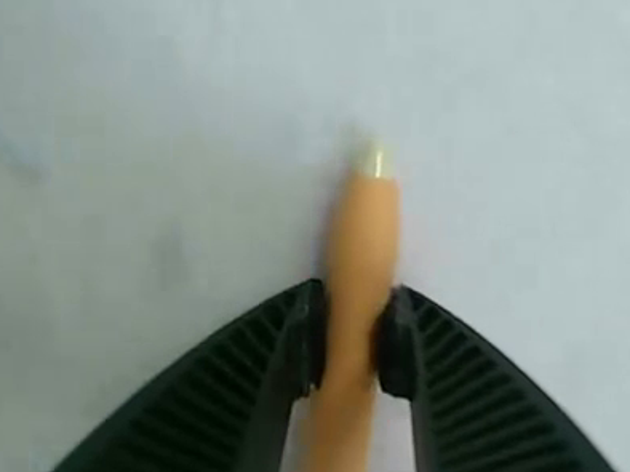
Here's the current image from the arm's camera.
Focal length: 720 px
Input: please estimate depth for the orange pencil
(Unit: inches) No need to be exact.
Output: 5
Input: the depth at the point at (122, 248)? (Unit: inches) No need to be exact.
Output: 5
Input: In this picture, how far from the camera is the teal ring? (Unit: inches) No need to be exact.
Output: No teal ring in this image.
